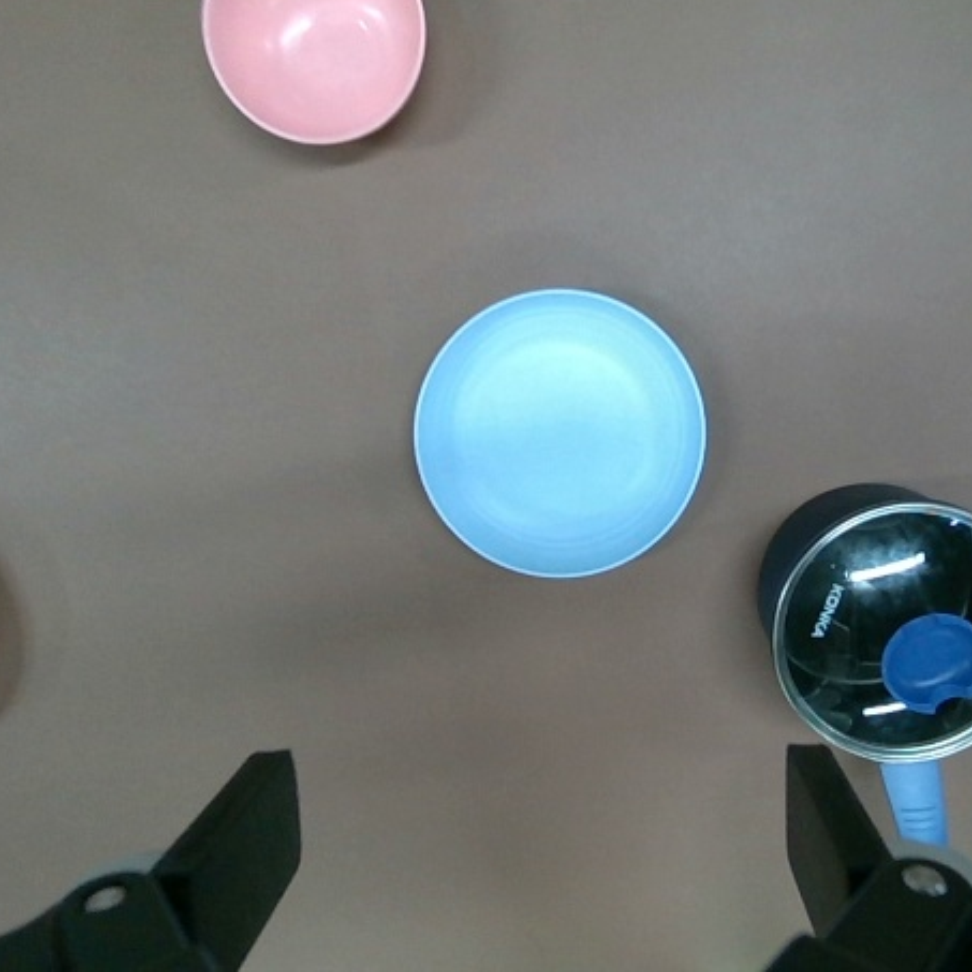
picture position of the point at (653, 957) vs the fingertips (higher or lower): lower
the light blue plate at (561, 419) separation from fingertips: 17.0 inches
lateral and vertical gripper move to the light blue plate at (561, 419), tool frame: left: 0.4 inches; up: 1.5 inches
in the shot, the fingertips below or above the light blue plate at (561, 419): below
